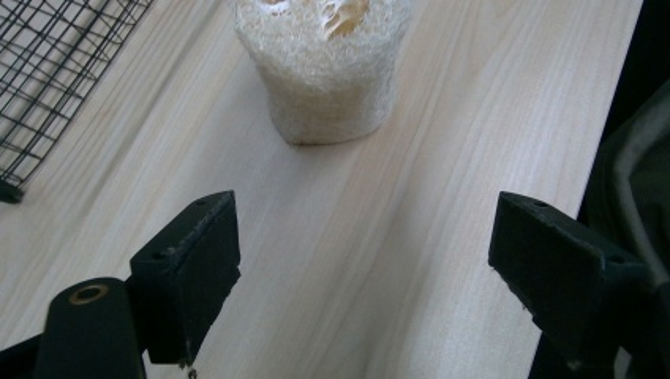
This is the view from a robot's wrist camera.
Tell me how far into the scene pixel (x=182, y=106) sits, measured from the camera. Give it in cm. Digits only. 18.4
In terms of distance to the camera, which is greater: the loofah or pixel (x=585, y=152)? Write "absent" for anything that's not in the picture. pixel (x=585, y=152)
